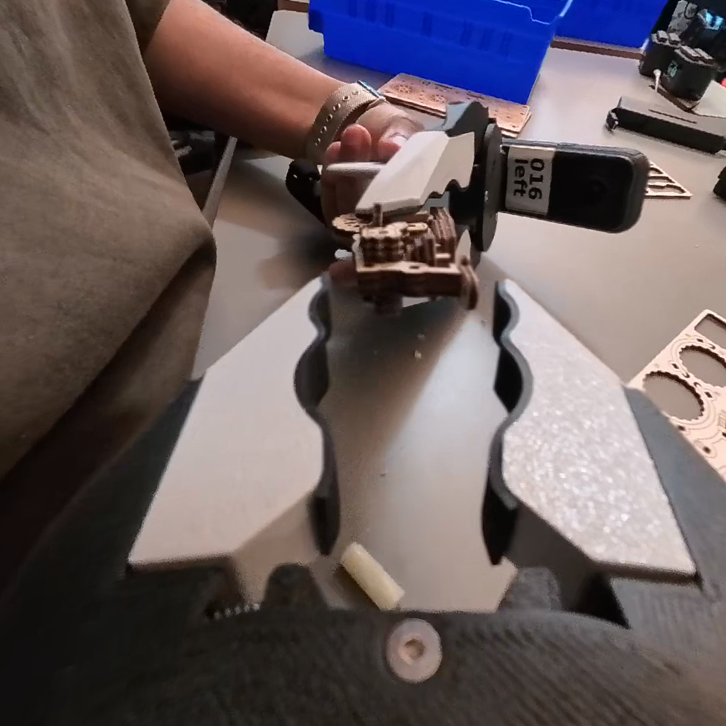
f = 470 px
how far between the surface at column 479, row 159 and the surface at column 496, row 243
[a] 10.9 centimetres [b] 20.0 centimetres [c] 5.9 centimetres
a

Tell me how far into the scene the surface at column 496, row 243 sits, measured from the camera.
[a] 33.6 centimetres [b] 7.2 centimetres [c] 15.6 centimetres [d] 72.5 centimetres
a

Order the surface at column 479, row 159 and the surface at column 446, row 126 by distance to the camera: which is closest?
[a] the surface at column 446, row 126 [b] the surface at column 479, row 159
a

